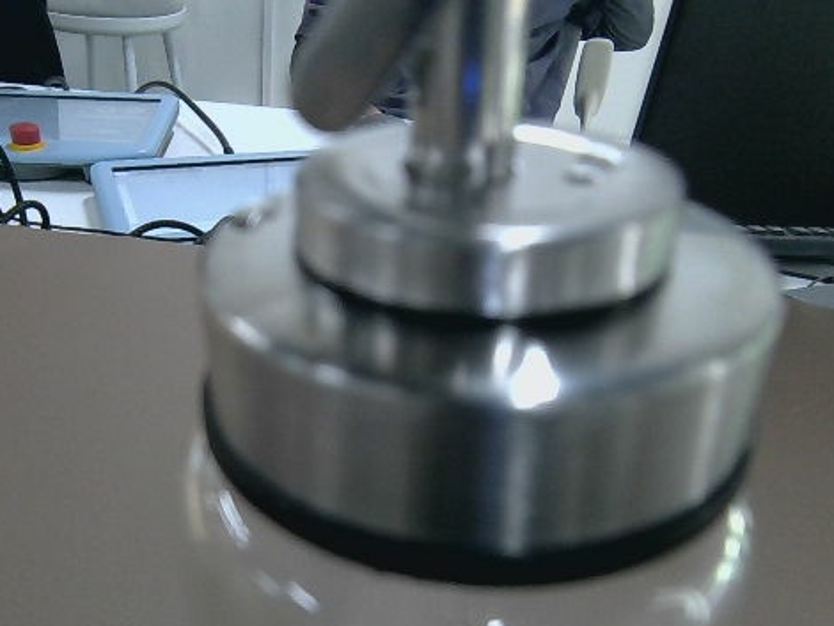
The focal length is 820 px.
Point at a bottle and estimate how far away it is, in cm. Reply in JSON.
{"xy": [469, 527], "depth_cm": 27.3}
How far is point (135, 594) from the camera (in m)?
0.27
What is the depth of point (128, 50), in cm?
186.0
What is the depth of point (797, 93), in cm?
45.8
